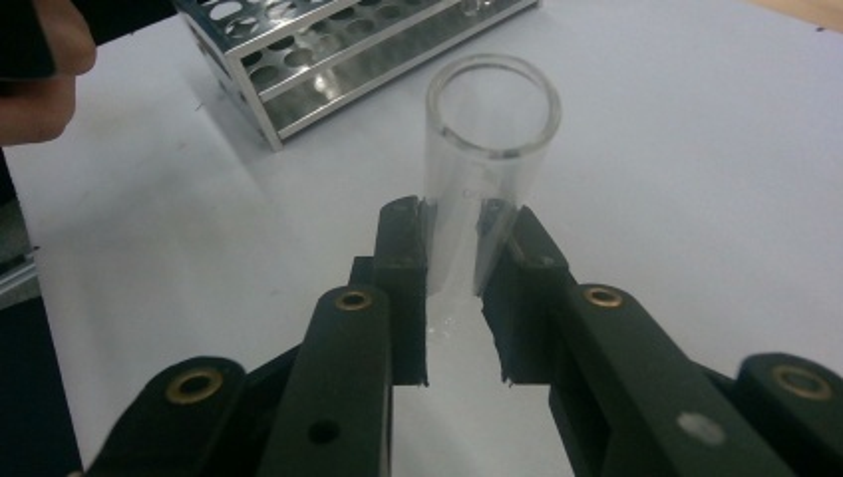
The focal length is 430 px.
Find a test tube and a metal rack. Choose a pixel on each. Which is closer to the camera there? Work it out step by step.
Test tube: pixel (494, 98), depth ≈ 7.3 cm
Metal rack: pixel (299, 54), depth ≈ 26.1 cm
Depths: 7.3 < 26.1
Answer: test tube
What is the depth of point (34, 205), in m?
0.28
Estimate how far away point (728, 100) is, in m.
0.27
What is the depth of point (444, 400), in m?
0.18
